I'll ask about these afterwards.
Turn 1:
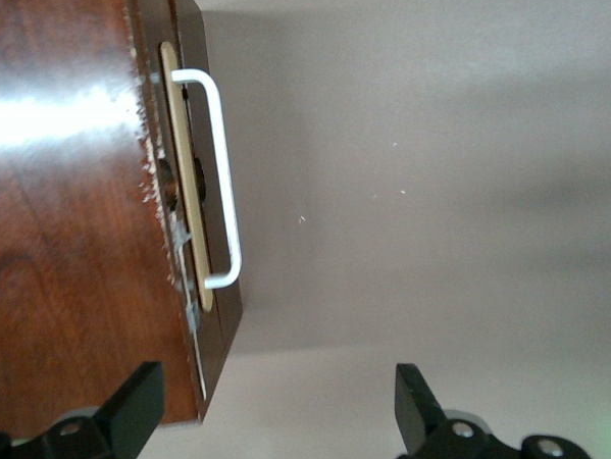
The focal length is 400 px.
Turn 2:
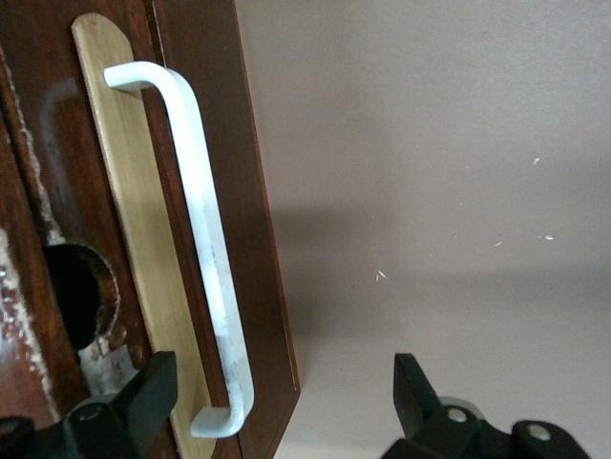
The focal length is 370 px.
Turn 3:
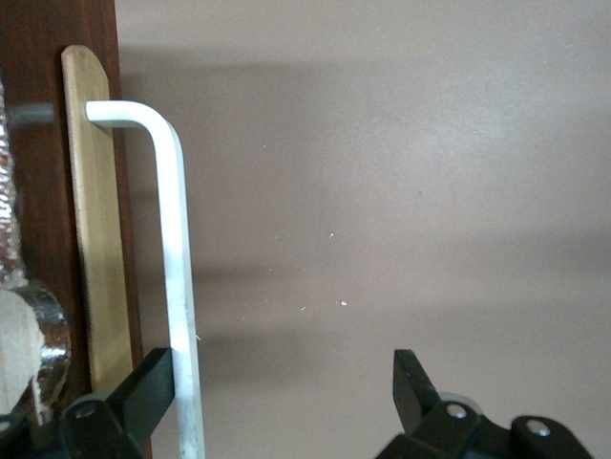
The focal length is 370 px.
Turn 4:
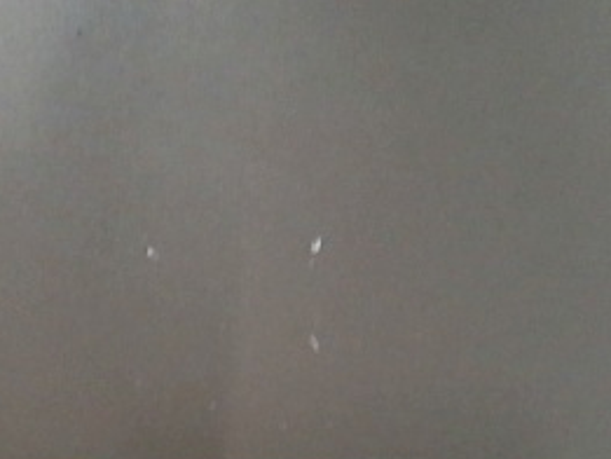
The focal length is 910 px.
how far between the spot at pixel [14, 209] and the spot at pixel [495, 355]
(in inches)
6.6 in
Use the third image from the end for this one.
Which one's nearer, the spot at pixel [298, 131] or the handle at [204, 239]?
The handle at [204, 239]
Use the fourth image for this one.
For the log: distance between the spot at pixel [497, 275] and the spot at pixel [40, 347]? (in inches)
6.1 in
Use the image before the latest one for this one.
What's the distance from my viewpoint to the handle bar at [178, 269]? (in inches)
5.5 in
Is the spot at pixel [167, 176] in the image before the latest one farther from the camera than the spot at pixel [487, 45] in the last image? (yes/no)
No
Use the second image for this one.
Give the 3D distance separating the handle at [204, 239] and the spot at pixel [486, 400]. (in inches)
10.6 in
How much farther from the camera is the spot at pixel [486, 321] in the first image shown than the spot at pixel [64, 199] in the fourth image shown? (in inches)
7.7 in
